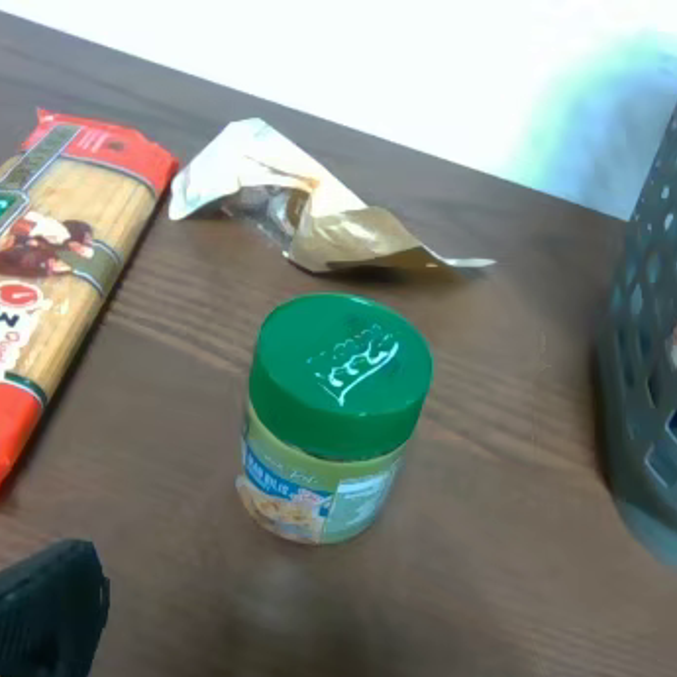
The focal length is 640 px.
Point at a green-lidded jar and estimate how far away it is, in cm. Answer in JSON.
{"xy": [342, 360], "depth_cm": 22.7}
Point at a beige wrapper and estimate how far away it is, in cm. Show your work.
Position in the image: (252, 173)
Edge pixels: (194, 161), (476, 268)
Apparent size = sqrt((476 - 194)**2 + (268 - 161)**2) = 302 px
Real size ~ 20.0 cm
Depth = focal length * real size / apparent size = 640 * 20.0 / 302 = 42.4 cm
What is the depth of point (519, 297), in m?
0.457
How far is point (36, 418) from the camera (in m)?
0.258
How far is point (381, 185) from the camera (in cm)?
53.2
